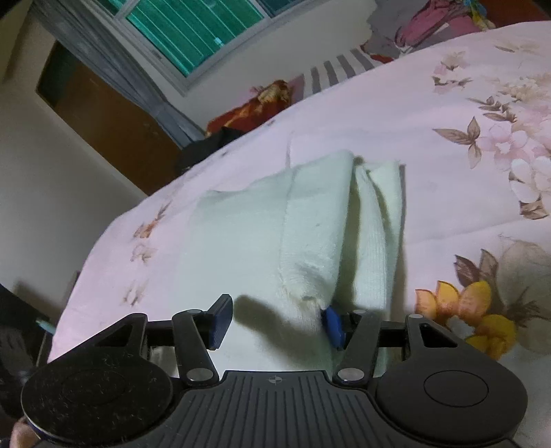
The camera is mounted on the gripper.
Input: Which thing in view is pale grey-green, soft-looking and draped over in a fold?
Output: It is a piece of folded fabric.
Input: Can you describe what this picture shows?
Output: A black gripper is at a folded pale grey-green piece of fabric lying on a pale surface with a floral pattern, with other items blurred in the background.
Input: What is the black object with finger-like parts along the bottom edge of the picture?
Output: A robot gripper
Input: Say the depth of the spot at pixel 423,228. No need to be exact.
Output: 149mm
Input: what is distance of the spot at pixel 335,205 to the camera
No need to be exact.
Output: 148mm
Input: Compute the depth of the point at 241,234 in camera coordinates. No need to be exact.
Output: 163mm
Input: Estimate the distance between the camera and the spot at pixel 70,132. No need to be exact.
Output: 1826mm
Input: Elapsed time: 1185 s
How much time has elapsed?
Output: 1185 seconds
